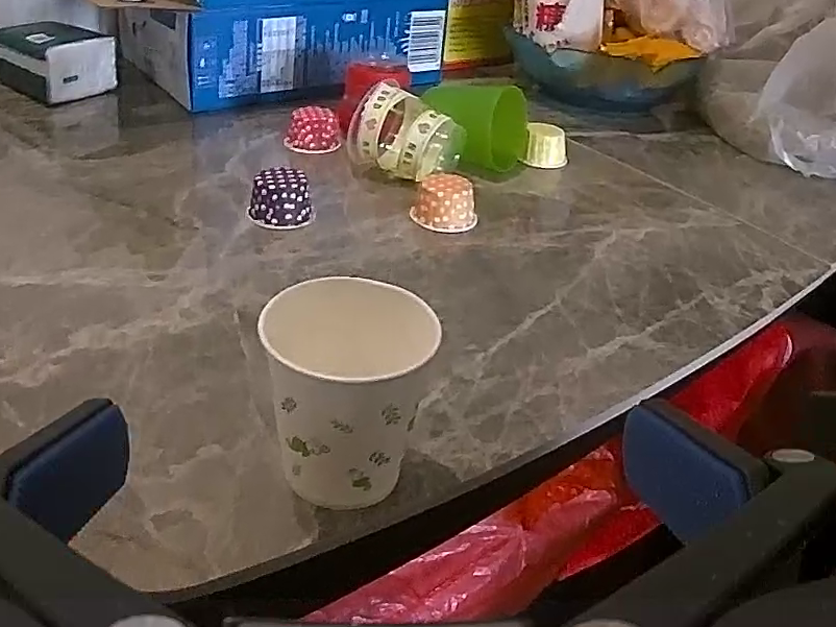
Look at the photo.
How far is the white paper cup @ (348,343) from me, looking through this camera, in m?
0.320
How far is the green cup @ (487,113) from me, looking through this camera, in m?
0.619
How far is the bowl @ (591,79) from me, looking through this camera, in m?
0.793
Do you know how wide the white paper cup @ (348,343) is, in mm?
58
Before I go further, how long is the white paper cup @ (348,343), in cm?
9.6
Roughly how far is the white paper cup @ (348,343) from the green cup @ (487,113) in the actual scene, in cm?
34.6
